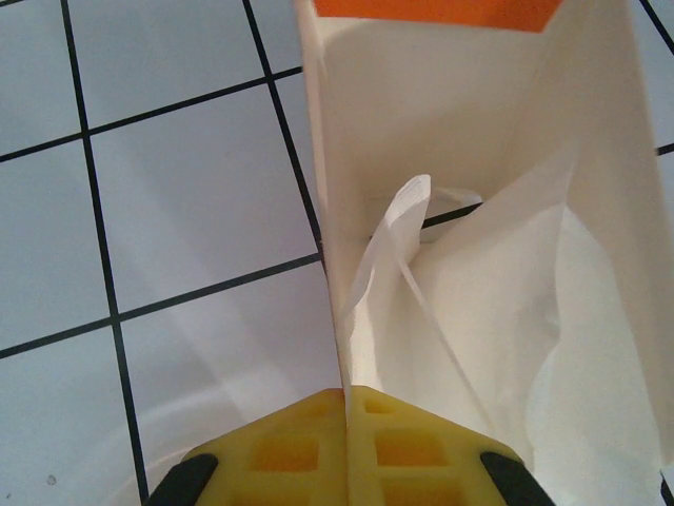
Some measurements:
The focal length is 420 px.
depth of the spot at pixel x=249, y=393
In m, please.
about 0.178 meters
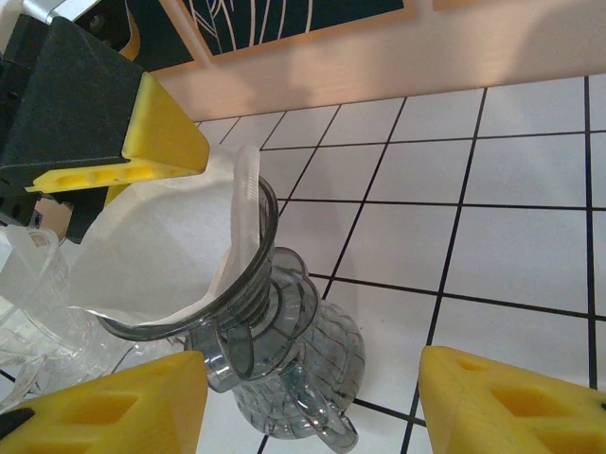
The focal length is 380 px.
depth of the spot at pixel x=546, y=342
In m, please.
about 0.252 meters
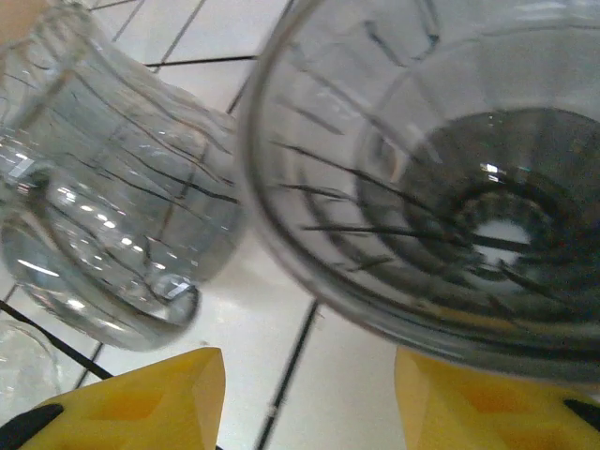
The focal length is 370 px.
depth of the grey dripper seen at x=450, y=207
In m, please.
about 0.133 meters
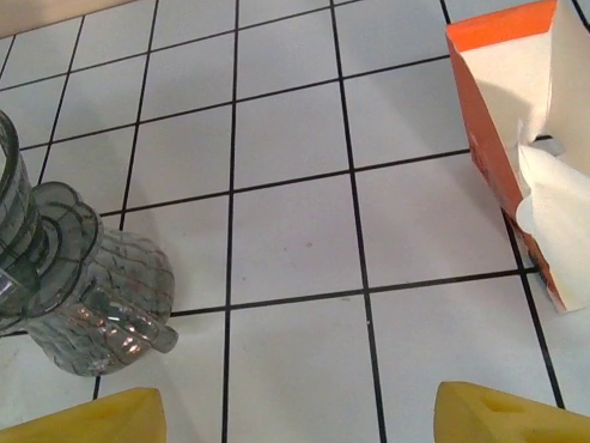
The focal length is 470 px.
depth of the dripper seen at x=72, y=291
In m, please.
about 0.259 meters
